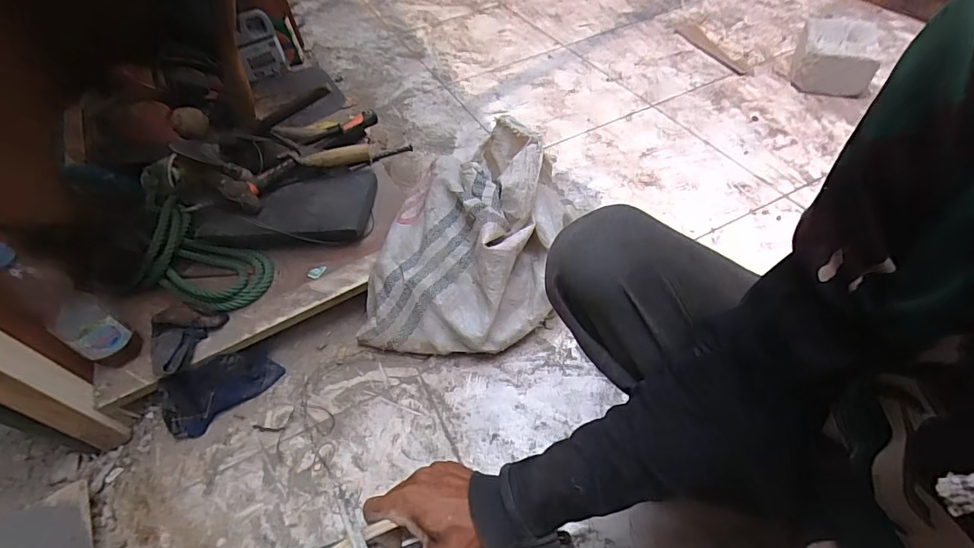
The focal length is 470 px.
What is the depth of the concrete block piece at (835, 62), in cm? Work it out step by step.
Edge pixels: (791, 63), (880, 63)
Physical size ~ 21.8 cm
Size in pixels = 880 - 791 = 89 px
Depth = focal length * physical size / size in pixels = 470 * 21.8 / 89 = 115.1 cm
